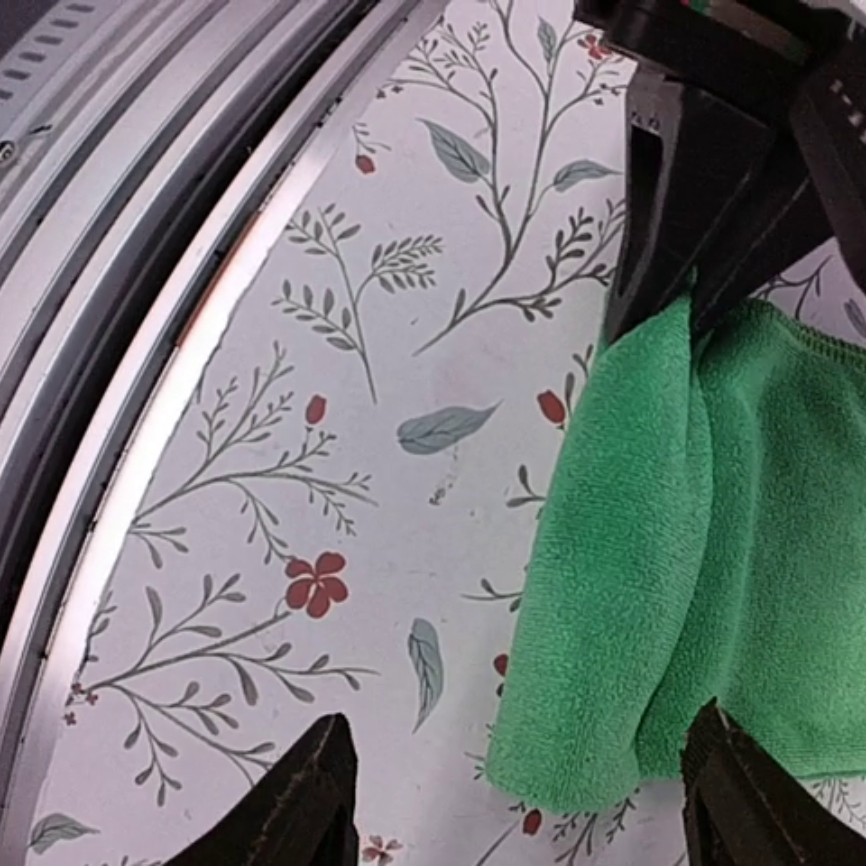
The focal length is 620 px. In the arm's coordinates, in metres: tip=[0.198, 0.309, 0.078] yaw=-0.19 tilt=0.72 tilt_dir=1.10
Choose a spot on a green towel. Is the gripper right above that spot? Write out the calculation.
Green towel: at (776, 518)
Spot straight below the gripper: (460, 678)
Error right in the image ≈ 0.098 m
Error up in the image ≈ 0.042 m
Image right, in the arm's axes = (cos(yaw), sin(yaw)) = (cos(-0.19), sin(-0.19)) = (0.982, -0.189)
Image up, in the arm's axes = (-sin(yaw), cos(yaw)) = (0.189, 0.982)
Move = error right · image right + error up · image up = 0.098 · (0.982, -0.189) + 0.042 · (0.189, 0.982) = (0.104, 0.023) m
Target = tip + move = (0.198, 0.309) + (0.104, 0.023) = (0.302, 0.332) m
Length of the move = √(0.104² + 0.023²) = 0.107 m
Lined up (within 0.02 m)? 0.107 ≥ 0.02, so no
